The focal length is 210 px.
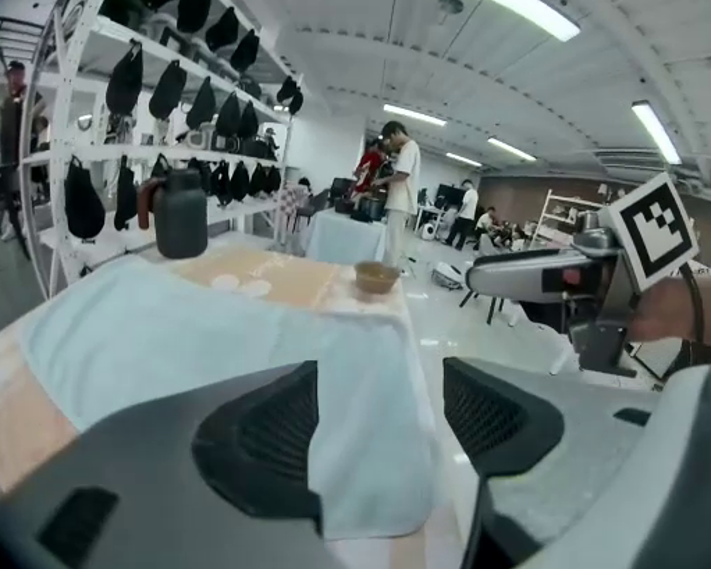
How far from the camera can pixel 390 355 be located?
0.329m

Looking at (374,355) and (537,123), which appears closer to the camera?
(374,355)

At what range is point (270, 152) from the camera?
1.904 metres

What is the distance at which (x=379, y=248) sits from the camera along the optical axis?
1.785m

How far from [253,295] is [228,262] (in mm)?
176

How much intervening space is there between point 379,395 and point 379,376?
32 mm

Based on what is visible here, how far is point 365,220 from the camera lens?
1878mm

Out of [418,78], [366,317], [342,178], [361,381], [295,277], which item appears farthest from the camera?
[342,178]

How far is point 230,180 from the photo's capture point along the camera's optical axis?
120.5cm

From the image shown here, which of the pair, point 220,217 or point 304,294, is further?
point 220,217

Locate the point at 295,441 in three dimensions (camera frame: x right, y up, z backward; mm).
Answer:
(-24, -62, -74)

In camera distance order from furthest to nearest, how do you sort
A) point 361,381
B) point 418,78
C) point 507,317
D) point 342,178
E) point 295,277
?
point 342,178 → point 418,78 → point 507,317 → point 295,277 → point 361,381

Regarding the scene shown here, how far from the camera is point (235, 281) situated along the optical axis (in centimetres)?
44.4

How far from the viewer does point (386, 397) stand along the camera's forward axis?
10.17 inches

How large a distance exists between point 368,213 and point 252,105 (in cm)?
132.3

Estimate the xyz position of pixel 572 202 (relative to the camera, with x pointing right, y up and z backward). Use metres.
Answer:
(4.216, 1.496, -2.636)

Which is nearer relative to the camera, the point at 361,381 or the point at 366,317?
the point at 361,381

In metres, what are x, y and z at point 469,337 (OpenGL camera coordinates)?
(0.979, -0.485, -1.666)

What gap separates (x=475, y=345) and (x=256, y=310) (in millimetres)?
1732

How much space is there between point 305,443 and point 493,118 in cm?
484.7

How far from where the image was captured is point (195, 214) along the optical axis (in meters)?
0.444

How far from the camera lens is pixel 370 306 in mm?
452

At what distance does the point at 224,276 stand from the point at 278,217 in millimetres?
2110
